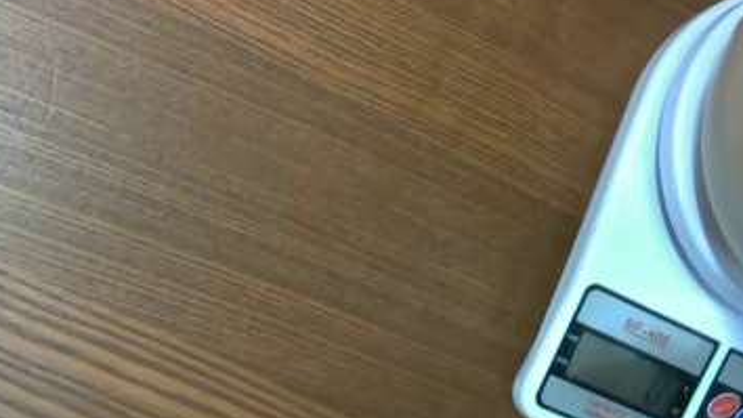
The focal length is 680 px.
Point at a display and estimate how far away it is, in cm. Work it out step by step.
Position in the image: (611, 370)
Edge pixels: (615, 397), (636, 352)
Size in pixels = √((636 - 615)² + (397 - 352)²) = 50 px
Physical size ≈ 2.1 cm
Distance from the camera = focal length · physical size / size in pixels = 680 · 2.1 / 50 = 28.6 cm
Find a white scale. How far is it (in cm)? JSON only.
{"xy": [704, 385], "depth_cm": 29.1}
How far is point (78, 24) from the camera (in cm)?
26.2
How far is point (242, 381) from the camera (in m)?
0.276
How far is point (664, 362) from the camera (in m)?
0.287
